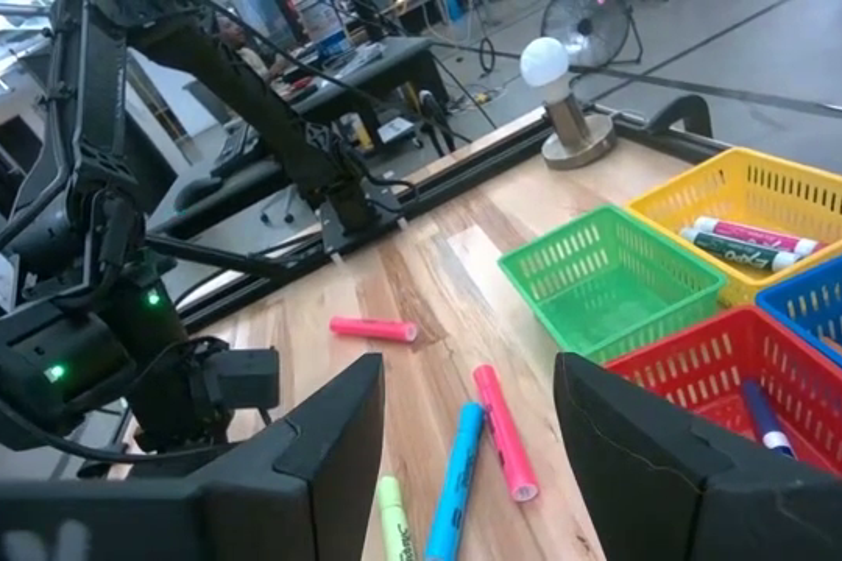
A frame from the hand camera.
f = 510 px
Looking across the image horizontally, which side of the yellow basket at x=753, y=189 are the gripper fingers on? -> left
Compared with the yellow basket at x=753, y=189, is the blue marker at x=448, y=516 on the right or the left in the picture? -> left
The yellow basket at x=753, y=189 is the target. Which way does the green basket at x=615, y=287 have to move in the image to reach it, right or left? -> right
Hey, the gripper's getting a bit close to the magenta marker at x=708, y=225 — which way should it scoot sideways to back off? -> left
